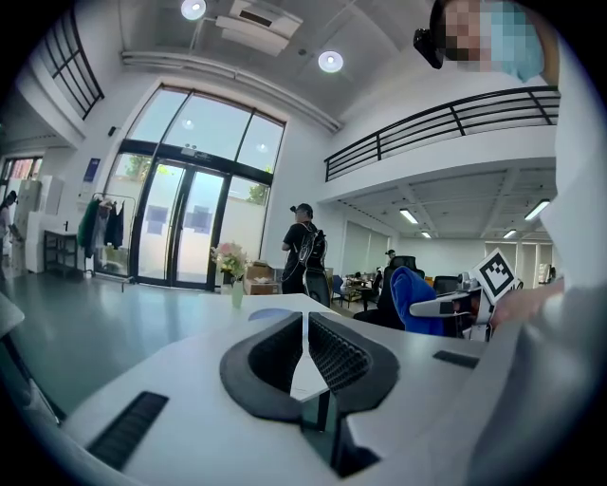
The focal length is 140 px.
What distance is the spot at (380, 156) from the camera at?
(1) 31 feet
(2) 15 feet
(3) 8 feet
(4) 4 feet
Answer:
3
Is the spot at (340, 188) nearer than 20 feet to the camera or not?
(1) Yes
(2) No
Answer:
1
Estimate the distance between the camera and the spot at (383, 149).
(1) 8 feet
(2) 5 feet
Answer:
1
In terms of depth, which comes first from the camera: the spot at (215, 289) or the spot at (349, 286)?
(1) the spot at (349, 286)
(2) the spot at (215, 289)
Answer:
2
